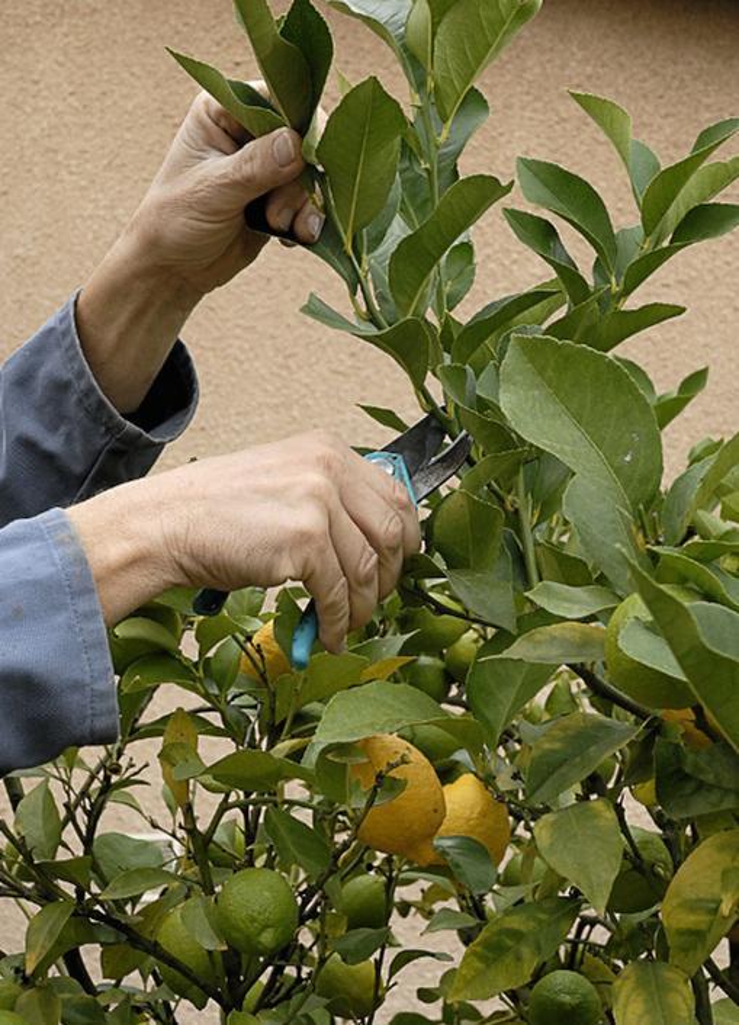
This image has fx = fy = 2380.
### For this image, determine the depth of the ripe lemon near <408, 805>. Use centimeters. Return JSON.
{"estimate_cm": 109.0}

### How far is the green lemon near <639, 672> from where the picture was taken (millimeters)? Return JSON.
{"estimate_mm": 905}

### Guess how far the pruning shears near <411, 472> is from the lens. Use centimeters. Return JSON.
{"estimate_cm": 115.7}

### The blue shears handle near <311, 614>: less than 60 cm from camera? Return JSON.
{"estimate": false}

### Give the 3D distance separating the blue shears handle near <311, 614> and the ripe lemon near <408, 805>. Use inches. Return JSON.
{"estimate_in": 4.2}

